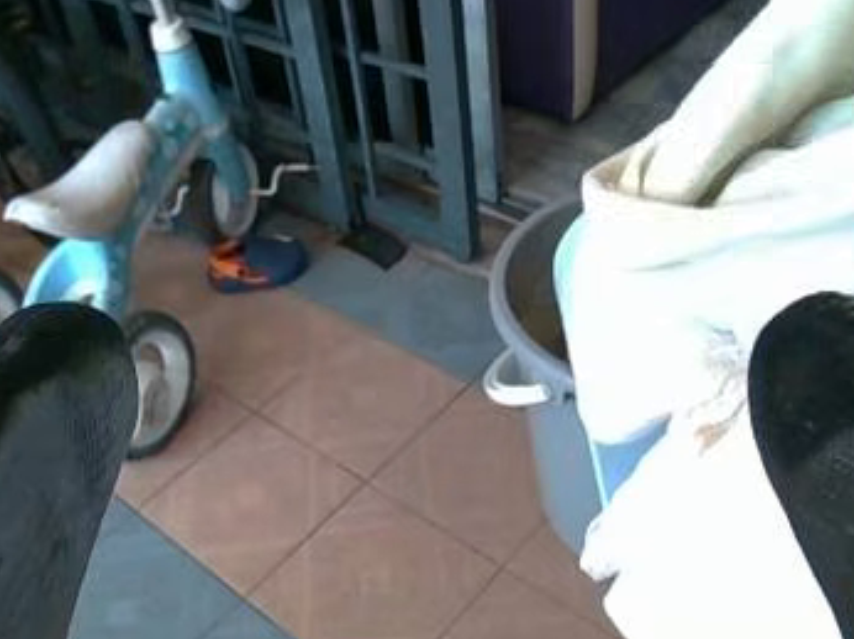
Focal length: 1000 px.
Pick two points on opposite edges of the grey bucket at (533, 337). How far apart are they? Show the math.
Real size ~ 29.6 cm
Edge pixels: (526, 221), (546, 514)
Size in pixels = sqrt((546 - 526)**2 + (514 - 221)**2) = 294 px
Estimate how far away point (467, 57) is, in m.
1.23
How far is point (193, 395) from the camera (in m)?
1.20
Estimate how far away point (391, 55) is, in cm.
121.5
